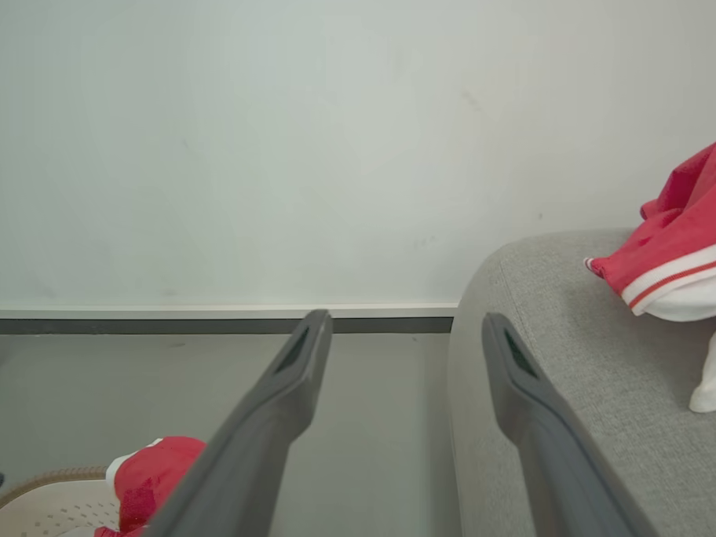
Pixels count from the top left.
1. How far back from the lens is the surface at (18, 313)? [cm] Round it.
About 82 cm.
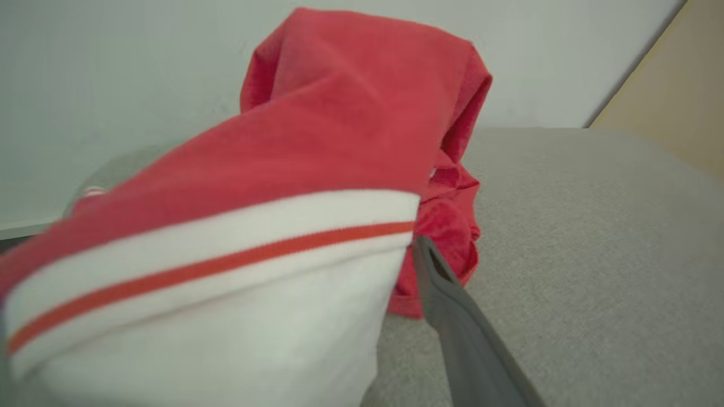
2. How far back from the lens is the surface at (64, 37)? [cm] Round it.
About 27 cm.
